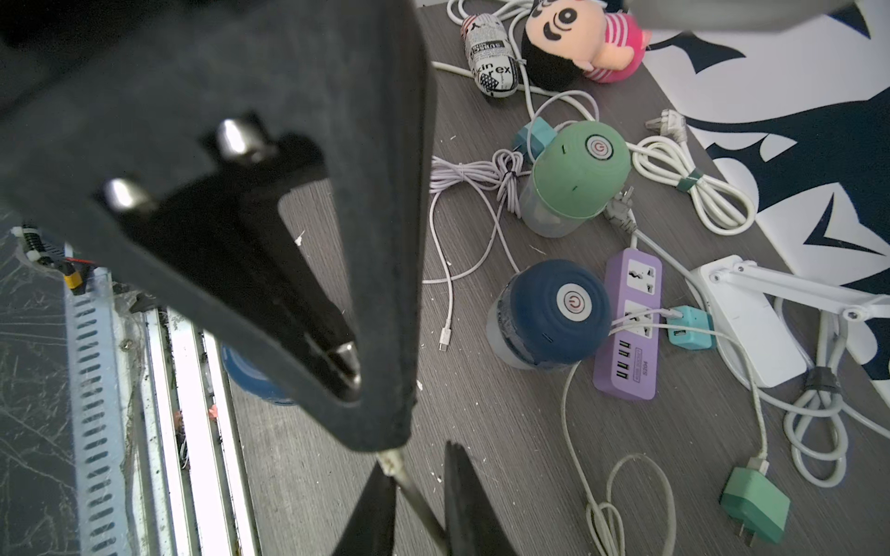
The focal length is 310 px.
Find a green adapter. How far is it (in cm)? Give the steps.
Location: (755, 502)
Edge pixels: (735, 518), (780, 490)
Apparent size = √((780 - 735)² + (518 - 490)²) = 53 px
Physical size ≈ 4.9 cm
Depth = focal length × physical size / apparent size = 310 × 4.9 / 53 = 28.7 cm
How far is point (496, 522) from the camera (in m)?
0.07
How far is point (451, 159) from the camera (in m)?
0.42
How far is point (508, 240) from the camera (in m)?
0.39
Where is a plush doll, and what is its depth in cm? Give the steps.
Location: (573, 31)
Edge pixels: (522, 44), (647, 44)
Apparent size = 647 - 522 = 125 px
Physical size ≈ 17.0 cm
Depth = focal length × physical size / apparent size = 310 × 17.0 / 125 = 42.2 cm
